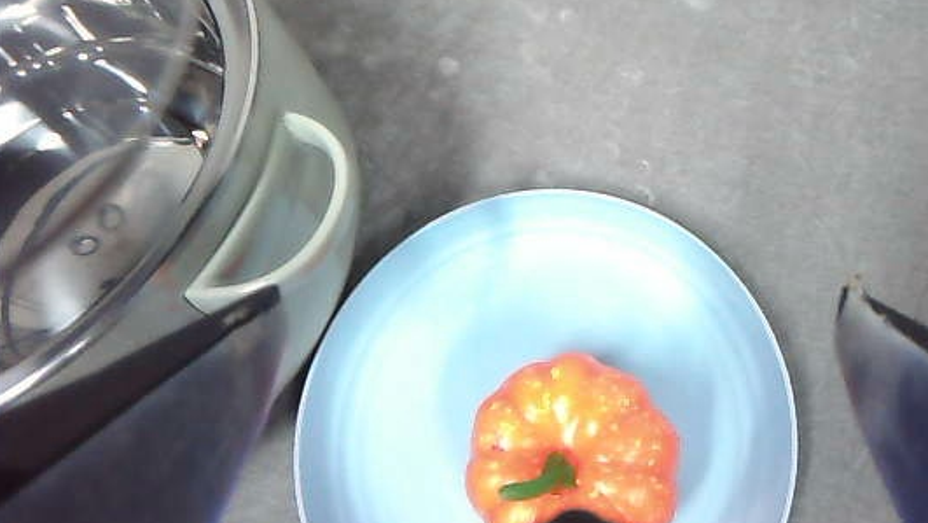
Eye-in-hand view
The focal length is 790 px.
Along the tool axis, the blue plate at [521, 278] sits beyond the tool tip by 0.202 meters.
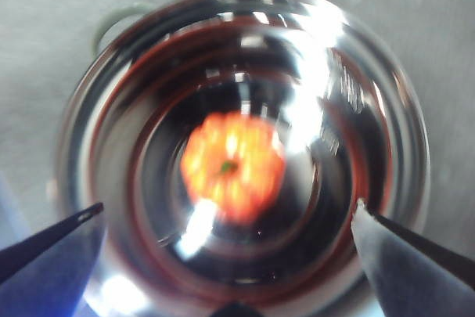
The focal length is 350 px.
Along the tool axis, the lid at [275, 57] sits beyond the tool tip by 0.167 meters.
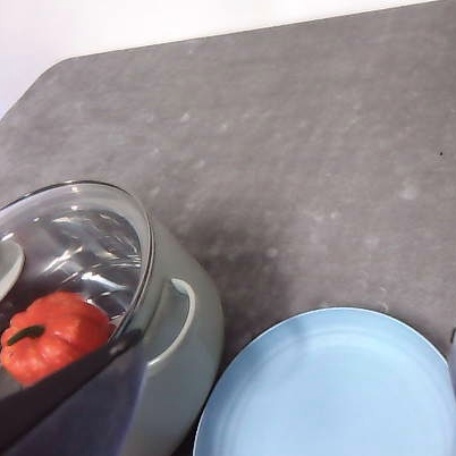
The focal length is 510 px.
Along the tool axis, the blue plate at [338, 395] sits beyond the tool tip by 0.206 meters.
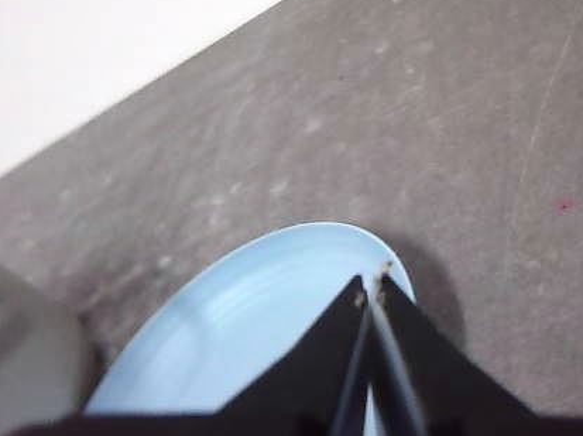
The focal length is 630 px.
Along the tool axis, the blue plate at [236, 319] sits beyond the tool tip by 0.181 meters.
